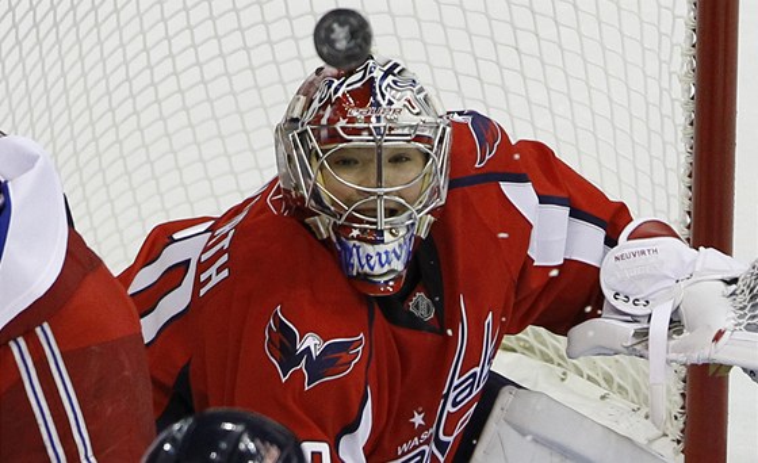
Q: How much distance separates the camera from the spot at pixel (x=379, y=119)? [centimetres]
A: approx. 283.1 cm
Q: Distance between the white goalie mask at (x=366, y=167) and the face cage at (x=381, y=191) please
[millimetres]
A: approx. 49 mm
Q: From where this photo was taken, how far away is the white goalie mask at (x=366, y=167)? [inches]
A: approx. 112.1 in
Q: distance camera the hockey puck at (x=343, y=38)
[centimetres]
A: approx. 281.7 cm
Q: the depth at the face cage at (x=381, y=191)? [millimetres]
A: approx. 2815 mm
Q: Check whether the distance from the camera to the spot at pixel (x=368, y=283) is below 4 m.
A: yes
